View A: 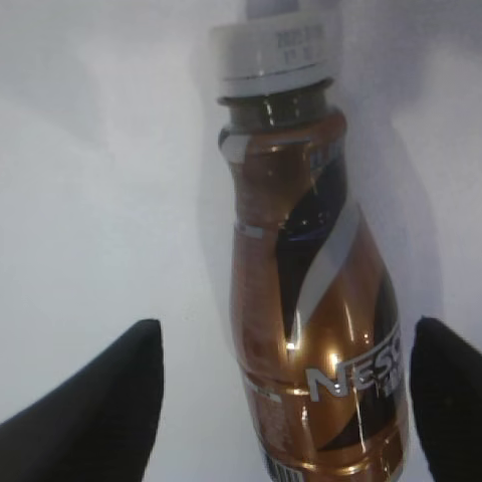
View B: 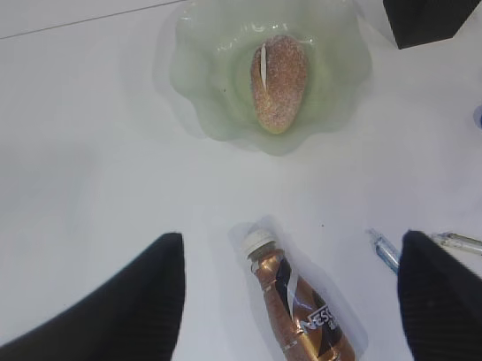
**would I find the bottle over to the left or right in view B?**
Right

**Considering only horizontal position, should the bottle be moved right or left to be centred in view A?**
Left

